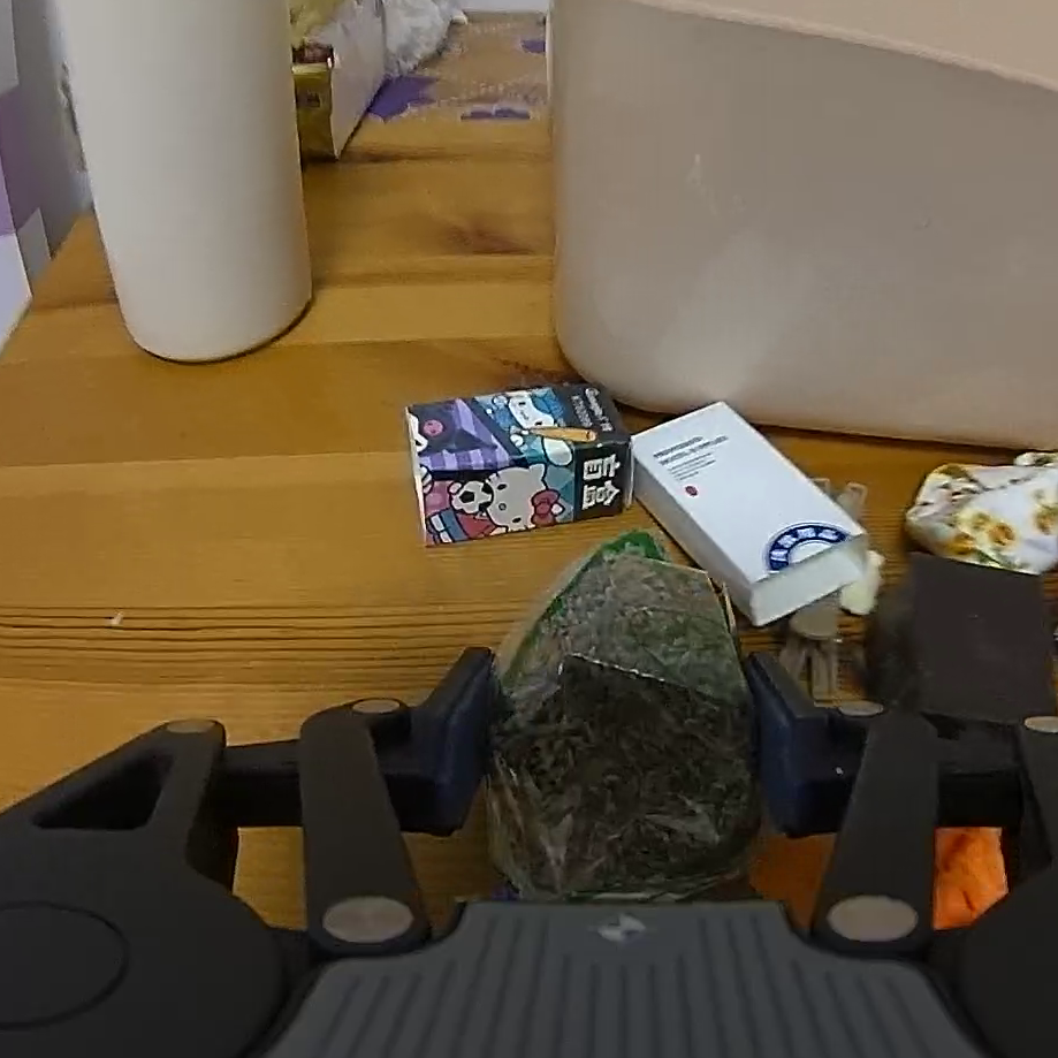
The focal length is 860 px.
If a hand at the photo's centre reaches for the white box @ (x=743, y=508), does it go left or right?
right
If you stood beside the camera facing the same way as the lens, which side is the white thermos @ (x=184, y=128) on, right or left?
left
